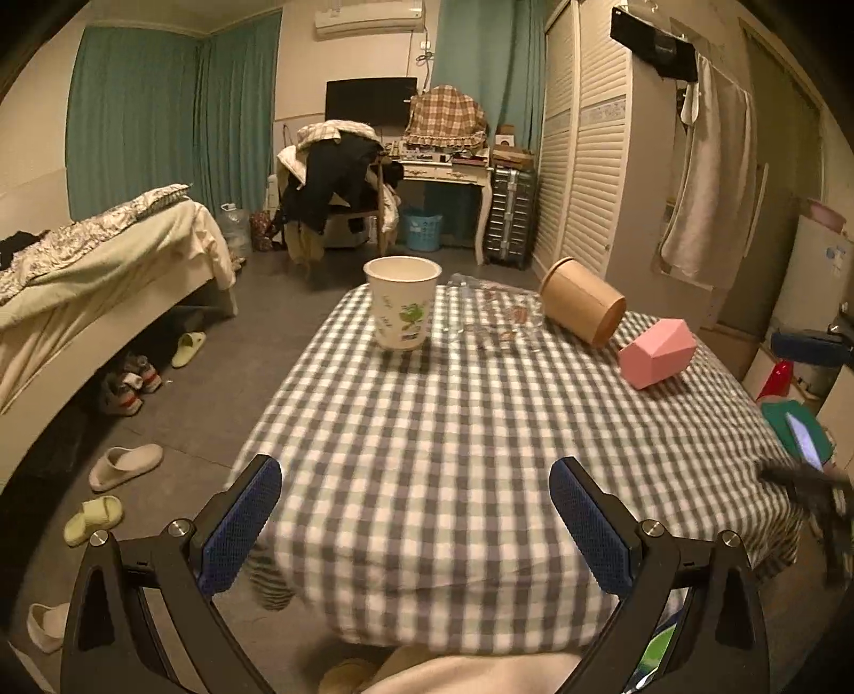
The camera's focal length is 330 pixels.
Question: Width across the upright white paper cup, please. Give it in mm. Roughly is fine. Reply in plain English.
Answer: Close to 58 mm.

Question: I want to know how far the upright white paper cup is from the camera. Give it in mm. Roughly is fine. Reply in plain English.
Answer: Roughly 290 mm from the viewpoint.

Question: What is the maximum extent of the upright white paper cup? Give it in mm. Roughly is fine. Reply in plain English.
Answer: Around 99 mm, longest side.

